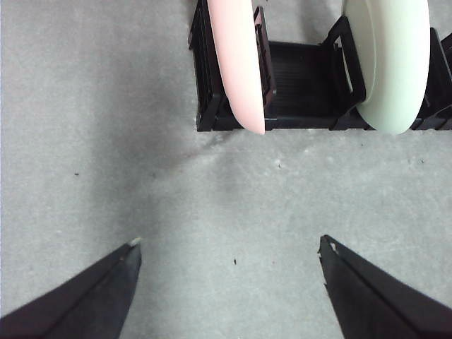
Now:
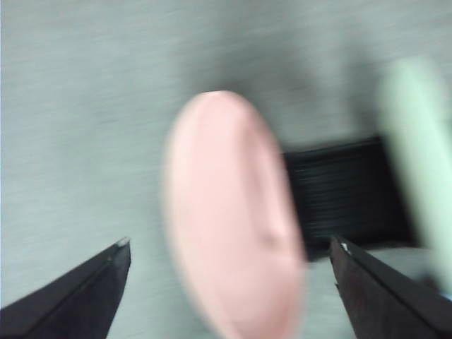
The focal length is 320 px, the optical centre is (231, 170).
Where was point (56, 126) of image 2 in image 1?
out of view
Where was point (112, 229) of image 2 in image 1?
[73, 70]
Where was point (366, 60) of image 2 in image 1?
out of view
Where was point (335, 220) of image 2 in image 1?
[289, 98]
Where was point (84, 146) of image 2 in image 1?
out of view
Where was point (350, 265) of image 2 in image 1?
on the gripper
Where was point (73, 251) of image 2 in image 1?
[22, 83]
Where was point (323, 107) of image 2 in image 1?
[283, 18]
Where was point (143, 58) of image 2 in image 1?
out of view
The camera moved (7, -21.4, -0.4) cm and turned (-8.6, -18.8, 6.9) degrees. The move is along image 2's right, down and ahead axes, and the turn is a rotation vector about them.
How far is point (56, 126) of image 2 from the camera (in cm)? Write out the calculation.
In image 1: out of view, so can't triangulate
Depth ~ 39.1 cm
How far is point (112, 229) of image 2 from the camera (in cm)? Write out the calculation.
In image 1: (73, 70)
Lens distortion: small
Corrected for the turn = (73, 70) rotated by (8.6, 18.8, -6.9) degrees = (171, 41)
Parallax in y = 41 - 229 = -188 px
Pixels from centre = 41 - 170 = -129 px
Depth = (focal length * move down - pixels from centre * move ahead) / parallax = (320 * (-21.4) - (-129) * (-0.4)) / (-188) = (-6848 - 51.6) / (-188) = -6899.6 / (-188) = 36.7 cm
